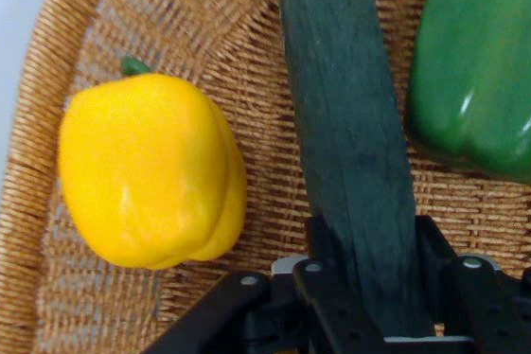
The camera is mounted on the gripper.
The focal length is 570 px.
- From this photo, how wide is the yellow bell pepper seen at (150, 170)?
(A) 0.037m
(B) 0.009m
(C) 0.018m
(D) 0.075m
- (D) 0.075m
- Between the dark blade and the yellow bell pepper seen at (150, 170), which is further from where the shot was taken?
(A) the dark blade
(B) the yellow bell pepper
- (B) the yellow bell pepper
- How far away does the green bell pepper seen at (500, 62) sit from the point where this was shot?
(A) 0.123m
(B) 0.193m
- (B) 0.193m
